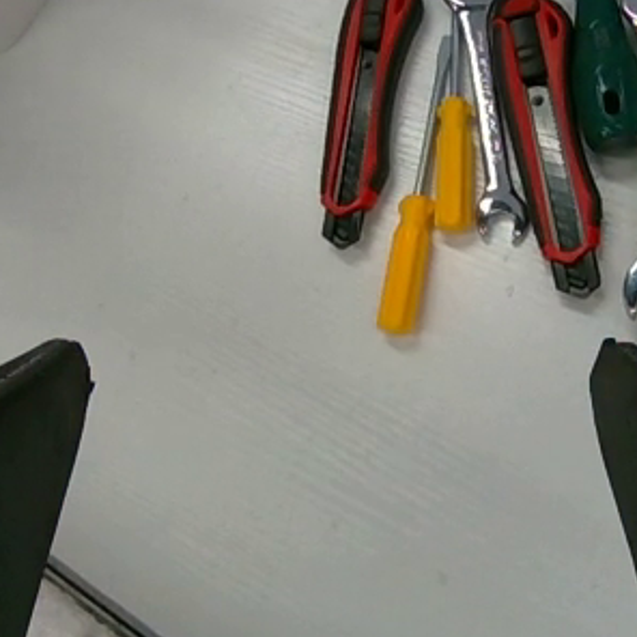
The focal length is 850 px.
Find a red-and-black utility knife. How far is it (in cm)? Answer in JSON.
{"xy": [381, 18], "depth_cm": 43.6}
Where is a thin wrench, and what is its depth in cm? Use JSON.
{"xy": [468, 1], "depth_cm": 43.4}
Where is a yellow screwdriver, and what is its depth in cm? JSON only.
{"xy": [412, 244], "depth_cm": 40.1}
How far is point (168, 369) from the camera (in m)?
0.435
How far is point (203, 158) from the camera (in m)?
0.465
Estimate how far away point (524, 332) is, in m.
0.387
